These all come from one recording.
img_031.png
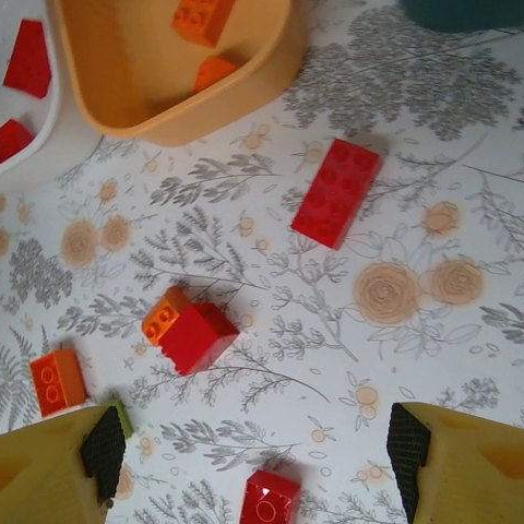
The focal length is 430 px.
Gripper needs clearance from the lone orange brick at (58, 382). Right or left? right
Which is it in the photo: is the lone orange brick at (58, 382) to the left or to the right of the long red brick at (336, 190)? left
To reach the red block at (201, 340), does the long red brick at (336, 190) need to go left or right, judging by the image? left
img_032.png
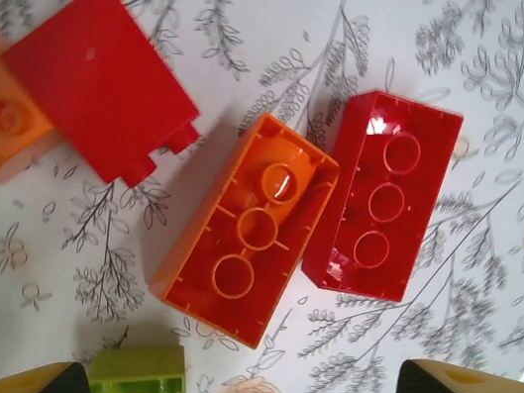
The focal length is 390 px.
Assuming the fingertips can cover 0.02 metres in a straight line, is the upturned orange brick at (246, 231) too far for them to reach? Yes.
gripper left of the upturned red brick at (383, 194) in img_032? Yes.
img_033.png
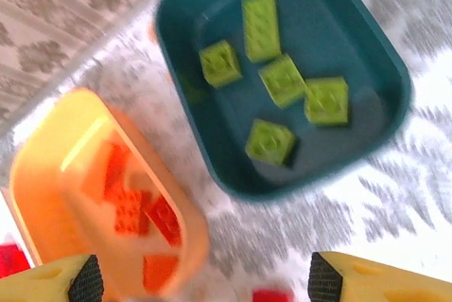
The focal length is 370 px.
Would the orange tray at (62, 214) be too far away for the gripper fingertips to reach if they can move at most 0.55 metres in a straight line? No.
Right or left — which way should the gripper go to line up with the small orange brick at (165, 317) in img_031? left
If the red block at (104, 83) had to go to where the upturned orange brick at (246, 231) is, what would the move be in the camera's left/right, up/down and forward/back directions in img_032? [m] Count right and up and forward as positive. [+0.036, -0.036, +0.024]
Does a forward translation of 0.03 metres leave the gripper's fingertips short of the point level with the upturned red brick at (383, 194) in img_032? Yes.
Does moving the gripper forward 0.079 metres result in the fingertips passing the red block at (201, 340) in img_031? No.
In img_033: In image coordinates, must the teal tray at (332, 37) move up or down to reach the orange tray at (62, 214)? down
